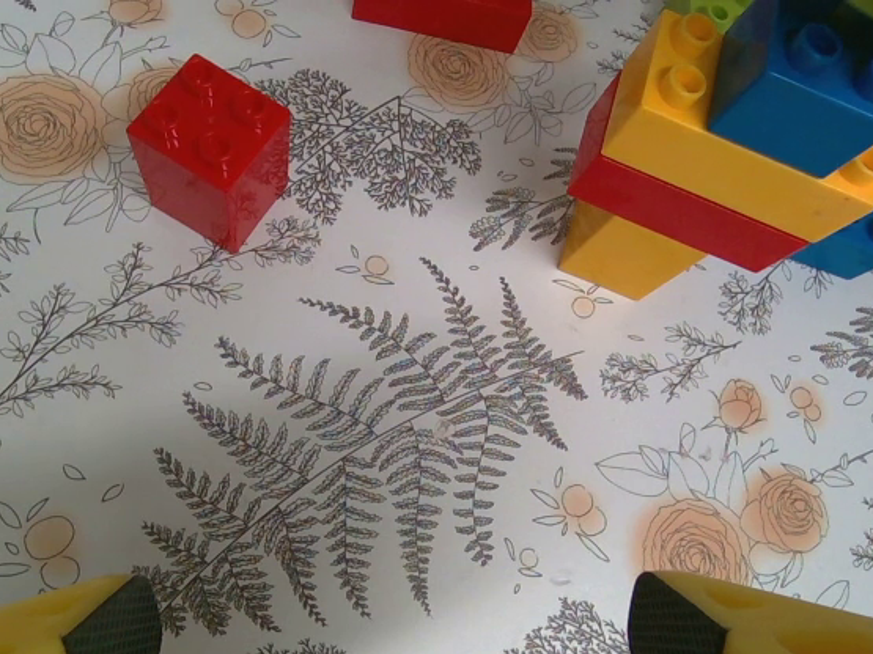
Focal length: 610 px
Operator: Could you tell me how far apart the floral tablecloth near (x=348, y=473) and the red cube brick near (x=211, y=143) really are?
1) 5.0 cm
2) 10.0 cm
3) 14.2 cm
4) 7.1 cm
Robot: 2)
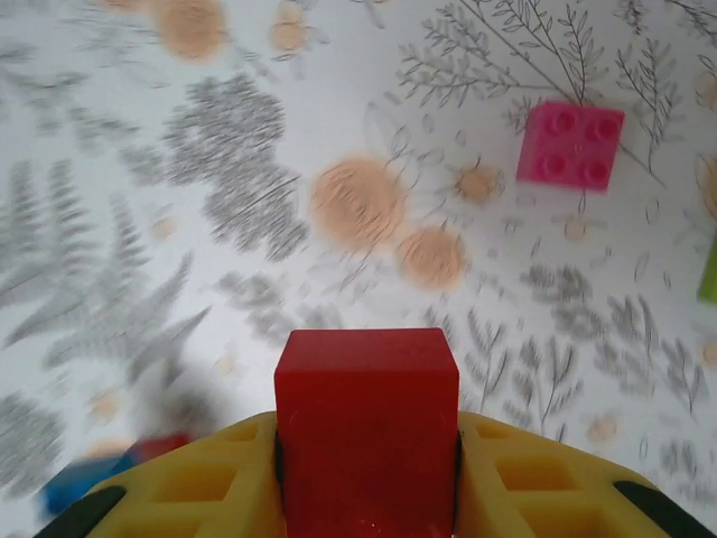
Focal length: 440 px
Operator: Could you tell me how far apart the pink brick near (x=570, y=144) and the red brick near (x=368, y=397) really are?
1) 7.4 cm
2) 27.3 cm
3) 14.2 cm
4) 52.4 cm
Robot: 3)
